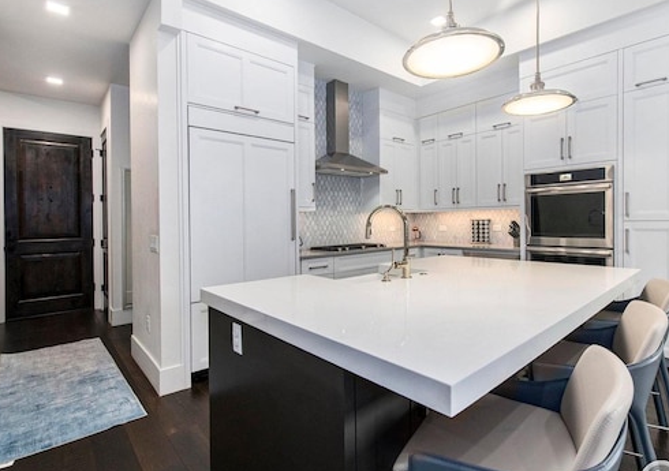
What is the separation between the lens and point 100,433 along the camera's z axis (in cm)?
234

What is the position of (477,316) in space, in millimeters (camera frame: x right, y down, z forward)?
(453, 254, 1196)

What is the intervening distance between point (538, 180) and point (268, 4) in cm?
289

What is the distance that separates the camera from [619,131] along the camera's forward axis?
306cm

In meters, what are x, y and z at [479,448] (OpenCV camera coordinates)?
(0.40, 0.58, 1.03)

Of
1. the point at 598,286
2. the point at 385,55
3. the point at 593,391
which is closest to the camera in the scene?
the point at 593,391

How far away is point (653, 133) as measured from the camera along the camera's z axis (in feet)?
9.43

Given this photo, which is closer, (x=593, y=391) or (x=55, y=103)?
(x=593, y=391)

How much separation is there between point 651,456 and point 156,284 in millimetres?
2973

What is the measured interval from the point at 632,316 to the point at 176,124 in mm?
2948

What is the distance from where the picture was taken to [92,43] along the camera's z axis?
362cm

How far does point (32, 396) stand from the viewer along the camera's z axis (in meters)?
2.86

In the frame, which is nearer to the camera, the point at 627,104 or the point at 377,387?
the point at 377,387

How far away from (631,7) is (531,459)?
3560 mm

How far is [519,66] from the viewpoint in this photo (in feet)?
12.5

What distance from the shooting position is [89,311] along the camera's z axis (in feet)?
18.0

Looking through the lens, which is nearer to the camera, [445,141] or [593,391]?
[593,391]

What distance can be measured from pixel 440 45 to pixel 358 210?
3292mm

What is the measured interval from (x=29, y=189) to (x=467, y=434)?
5956mm

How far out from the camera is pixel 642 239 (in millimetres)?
2965

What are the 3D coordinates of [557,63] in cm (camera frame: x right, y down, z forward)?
(206, -158, 344)

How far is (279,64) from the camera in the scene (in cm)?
344

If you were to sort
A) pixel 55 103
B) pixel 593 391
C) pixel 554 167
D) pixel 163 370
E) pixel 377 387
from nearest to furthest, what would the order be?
pixel 593 391, pixel 377 387, pixel 163 370, pixel 554 167, pixel 55 103
